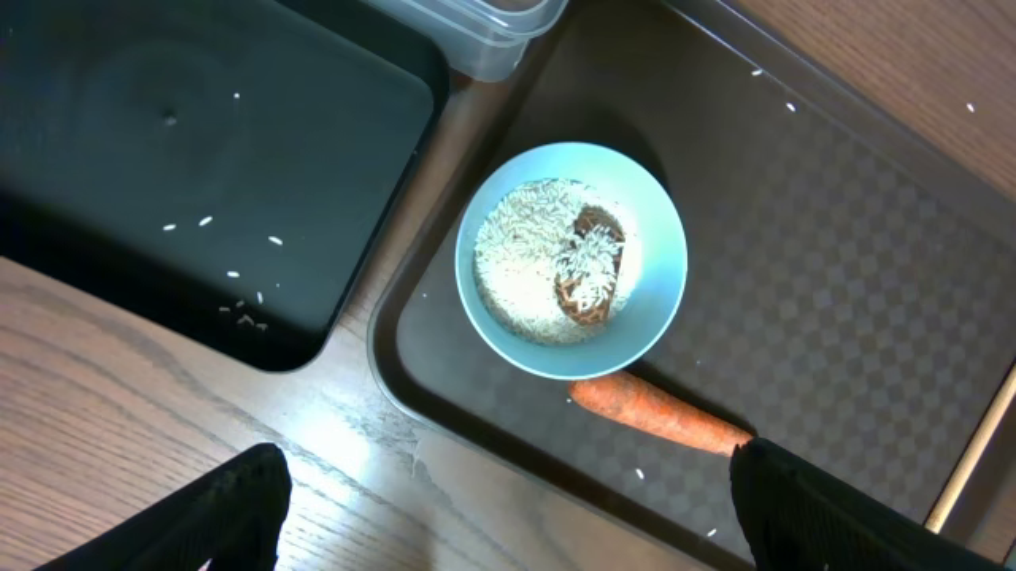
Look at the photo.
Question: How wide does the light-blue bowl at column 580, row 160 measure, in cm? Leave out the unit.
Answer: 12.1

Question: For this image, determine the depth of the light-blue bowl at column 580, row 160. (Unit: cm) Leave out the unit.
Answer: 28.0

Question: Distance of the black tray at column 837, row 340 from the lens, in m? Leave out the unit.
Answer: 0.333

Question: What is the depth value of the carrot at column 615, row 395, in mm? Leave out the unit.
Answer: 286

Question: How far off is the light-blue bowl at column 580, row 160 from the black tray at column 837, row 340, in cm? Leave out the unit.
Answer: 21.0

